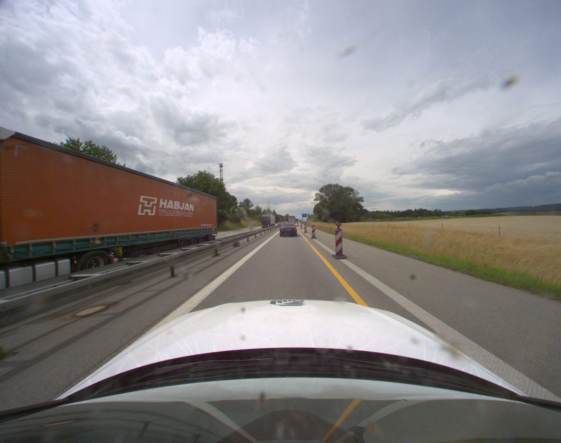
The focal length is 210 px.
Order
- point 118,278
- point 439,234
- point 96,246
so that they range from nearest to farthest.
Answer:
1. point 118,278
2. point 96,246
3. point 439,234

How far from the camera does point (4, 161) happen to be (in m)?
4.84

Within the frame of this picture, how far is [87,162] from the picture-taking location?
263 inches

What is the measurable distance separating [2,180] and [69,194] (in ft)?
4.55

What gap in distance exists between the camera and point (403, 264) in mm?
7188

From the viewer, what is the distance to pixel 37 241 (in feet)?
17.6

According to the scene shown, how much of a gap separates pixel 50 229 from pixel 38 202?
736 mm

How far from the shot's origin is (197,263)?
8.80 metres

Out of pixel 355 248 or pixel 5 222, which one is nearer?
pixel 5 222

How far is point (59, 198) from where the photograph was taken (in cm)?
593

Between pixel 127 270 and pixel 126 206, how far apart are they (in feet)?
16.9

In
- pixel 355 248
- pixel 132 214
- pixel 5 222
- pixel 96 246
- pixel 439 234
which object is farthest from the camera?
pixel 439 234

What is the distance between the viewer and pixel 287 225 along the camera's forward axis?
67.9 ft

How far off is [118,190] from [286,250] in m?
7.59

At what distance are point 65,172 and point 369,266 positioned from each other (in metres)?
9.57

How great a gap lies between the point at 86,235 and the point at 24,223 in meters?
1.56

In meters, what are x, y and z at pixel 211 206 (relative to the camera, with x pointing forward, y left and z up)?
(17.03, 5.94, 1.09)

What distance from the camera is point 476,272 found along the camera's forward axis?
552 centimetres

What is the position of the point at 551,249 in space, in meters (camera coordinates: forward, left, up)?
(9.88, -12.57, -1.38)

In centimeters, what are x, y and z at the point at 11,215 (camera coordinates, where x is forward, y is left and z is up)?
(484, 630, 10)

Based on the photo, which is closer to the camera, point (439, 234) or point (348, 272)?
point (348, 272)

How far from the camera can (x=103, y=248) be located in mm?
7304

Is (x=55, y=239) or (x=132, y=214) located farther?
(x=132, y=214)
